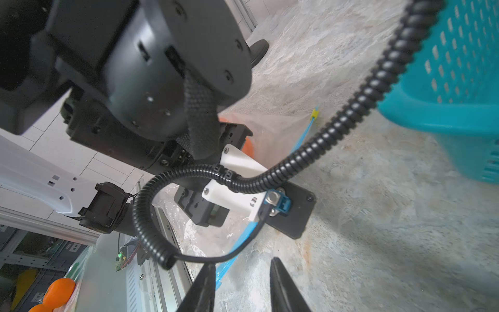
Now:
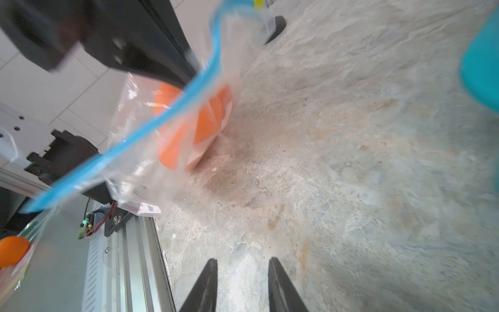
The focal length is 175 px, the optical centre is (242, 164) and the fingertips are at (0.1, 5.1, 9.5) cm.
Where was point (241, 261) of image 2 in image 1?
[256, 266]
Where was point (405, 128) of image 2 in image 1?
[379, 124]
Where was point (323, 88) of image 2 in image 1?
[307, 100]
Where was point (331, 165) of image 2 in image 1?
[321, 168]
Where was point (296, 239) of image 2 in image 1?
[299, 238]
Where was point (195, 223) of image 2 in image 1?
[213, 240]
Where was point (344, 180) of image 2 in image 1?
[333, 179]
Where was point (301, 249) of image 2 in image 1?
[304, 247]
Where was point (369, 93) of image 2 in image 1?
[346, 97]
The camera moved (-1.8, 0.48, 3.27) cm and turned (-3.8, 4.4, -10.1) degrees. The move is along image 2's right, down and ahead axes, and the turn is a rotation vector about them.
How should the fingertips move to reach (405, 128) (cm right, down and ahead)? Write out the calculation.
Same point in image 1: (379, 124)
Lens distortion: small
With the camera's turn undone = (379, 124) rotated by (3.8, -4.4, 10.1) degrees = (366, 137)
Disparity in x = 366 - 405 = -39 px
Pixels from centre = 366 - 242 = 124 px
Depth = (focal length * move right - pixels from centre * move ahead) / disparity = (175 * (-1.8) - 124 * 3.27) / (-39) = (-315 - 405.48) / (-39) = -720.48 / (-39) = 18.5 cm
Right of the camera ≈ 17.3 cm
Down from the camera ≈ -3.5 cm
From the fingertips = (right, down, depth) - fingertips = (17.3, -3.5, 18.5) - (0.1, 5.1, 9.5) = (17.2, -8.6, 9.0) cm
Is that point where the fingertips would close? no
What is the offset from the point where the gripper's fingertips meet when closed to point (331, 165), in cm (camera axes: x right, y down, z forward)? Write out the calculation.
Same point in image 1: (321, 168)
Lens distortion: small
With the camera's turn undone = (321, 168) rotated by (3.8, -4.4, 10.1) degrees = (304, 169)
Disparity in x = 304 - 331 = -27 px
Pixels from centre = 304 - 242 = 62 px
Depth = (focal length * move right - pixels from centre * move ahead) / disparity = (175 * (-1.8) - 62 * 3.27) / (-27) = (-315 - 202.74) / (-27) = -517.74 / (-27) = 19.2 cm
Right of the camera = (x - centre x) * depth / focal length = (331 - 242) * 19.2 / 175 = 9.8 cm
Down from the camera = (y - centre y) * depth / focal length = (165 - 164) * 19.2 / 175 = 0.1 cm
From the fingertips = (right, down, depth) - fingertips = (9.8, 0.1, 19.2) - (0.1, 5.1, 9.5) = (9.7, -5.0, 9.7) cm
Is that point where the fingertips would close? no
